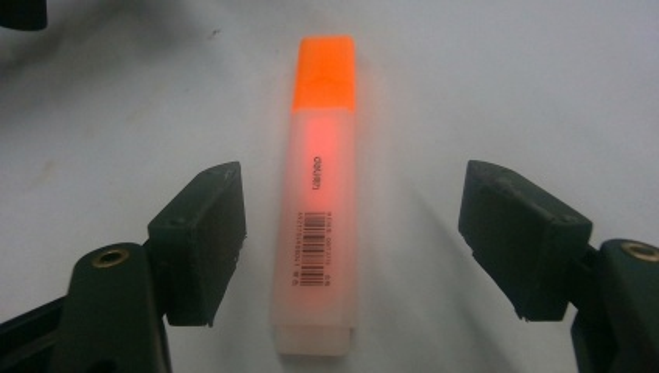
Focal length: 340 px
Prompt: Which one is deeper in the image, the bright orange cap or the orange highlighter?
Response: Probably the bright orange cap.

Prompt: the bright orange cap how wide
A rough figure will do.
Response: Probably around 22mm.

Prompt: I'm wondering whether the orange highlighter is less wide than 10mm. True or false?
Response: false

